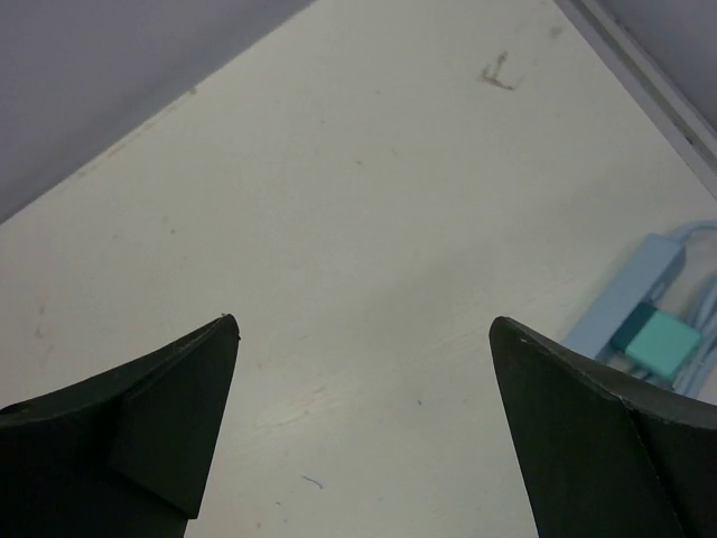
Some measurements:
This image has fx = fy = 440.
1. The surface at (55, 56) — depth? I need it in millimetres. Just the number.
571
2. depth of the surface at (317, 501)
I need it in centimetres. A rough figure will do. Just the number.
43
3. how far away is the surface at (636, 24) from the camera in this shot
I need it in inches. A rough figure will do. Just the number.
17
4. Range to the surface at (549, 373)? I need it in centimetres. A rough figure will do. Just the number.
10
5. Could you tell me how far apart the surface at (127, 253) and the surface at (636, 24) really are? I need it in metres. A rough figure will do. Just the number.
0.67
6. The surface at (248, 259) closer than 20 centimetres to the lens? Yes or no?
no
